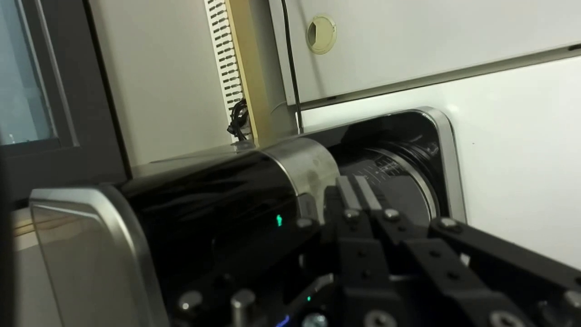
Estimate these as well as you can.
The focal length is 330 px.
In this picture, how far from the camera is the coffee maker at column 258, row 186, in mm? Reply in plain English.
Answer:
The camera is separated from the coffee maker at column 258, row 186 by 172 millimeters.
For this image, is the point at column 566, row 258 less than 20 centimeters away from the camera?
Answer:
no
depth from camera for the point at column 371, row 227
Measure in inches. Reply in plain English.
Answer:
The point at column 371, row 227 is at a depth of 5.1 inches.
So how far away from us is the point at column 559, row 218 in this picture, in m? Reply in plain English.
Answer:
Relative to the camera, the point at column 559, row 218 sits at a depth of 0.331 meters.
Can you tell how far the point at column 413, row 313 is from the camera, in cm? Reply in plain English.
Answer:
The camera sees the point at column 413, row 313 at a depth of 8.5 centimeters.
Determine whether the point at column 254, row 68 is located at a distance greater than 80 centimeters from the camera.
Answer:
no
